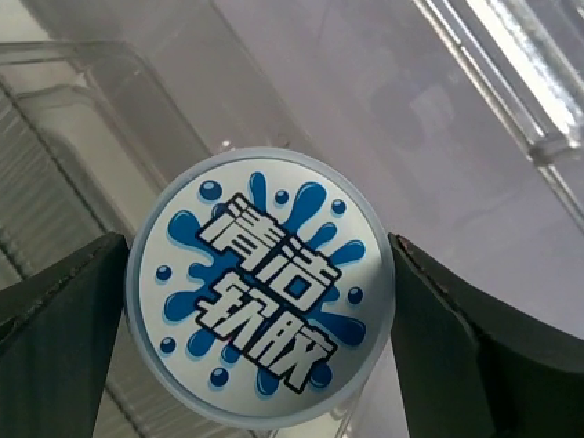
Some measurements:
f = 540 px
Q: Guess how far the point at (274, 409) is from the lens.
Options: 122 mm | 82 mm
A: 122 mm
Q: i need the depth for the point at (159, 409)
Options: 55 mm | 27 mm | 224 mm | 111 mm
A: 224 mm
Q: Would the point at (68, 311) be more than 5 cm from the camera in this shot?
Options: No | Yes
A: Yes
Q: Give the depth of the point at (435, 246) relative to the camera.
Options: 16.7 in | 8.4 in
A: 16.7 in
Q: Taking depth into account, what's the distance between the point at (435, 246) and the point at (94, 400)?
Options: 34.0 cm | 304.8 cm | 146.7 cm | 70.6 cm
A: 34.0 cm
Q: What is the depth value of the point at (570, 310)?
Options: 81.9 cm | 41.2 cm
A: 41.2 cm
